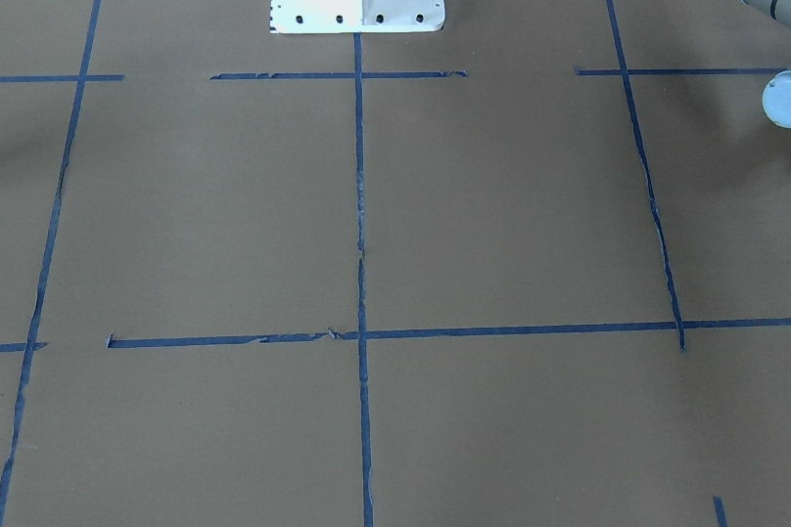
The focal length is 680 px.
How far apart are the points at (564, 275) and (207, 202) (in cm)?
48.1
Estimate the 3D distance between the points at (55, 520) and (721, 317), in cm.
82.3
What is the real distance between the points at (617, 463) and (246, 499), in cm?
42.5
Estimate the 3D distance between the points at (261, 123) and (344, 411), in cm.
42.6
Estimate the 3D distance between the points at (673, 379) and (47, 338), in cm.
76.5
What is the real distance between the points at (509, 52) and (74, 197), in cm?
65.0
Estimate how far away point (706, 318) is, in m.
0.864
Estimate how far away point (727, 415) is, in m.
0.813
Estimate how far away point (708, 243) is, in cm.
91.4
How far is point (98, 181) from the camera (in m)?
0.909
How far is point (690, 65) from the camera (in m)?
1.031
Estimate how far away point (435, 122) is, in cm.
96.9
